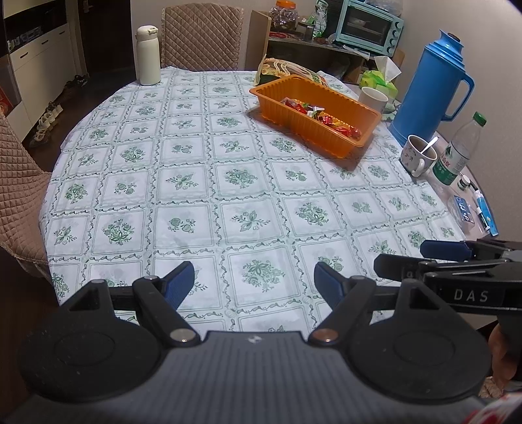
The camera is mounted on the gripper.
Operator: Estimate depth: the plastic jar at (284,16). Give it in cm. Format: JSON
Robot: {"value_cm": 103.6}
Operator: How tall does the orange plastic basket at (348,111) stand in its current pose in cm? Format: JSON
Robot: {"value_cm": 6.3}
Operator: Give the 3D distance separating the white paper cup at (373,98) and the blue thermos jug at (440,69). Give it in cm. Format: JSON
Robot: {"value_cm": 21.4}
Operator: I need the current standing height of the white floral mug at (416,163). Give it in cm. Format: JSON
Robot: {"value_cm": 6.5}
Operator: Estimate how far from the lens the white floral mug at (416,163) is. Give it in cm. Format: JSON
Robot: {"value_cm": 46.1}
